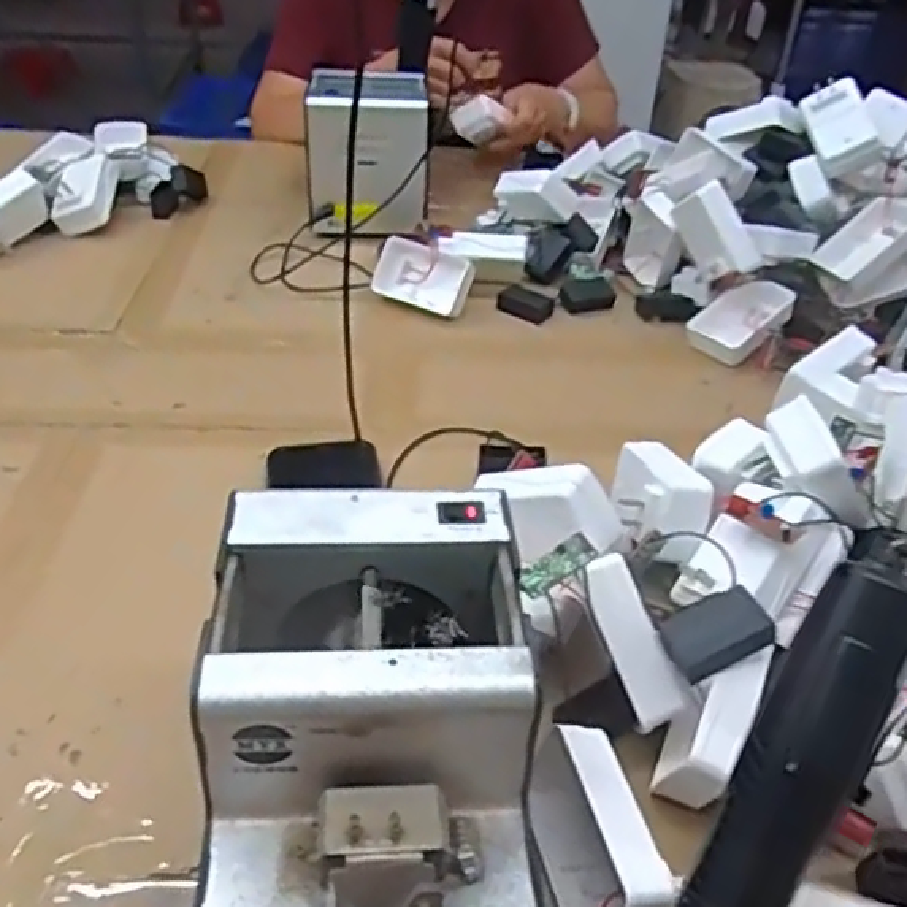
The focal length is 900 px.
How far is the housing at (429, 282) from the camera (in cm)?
85.5
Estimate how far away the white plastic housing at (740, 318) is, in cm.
82.2
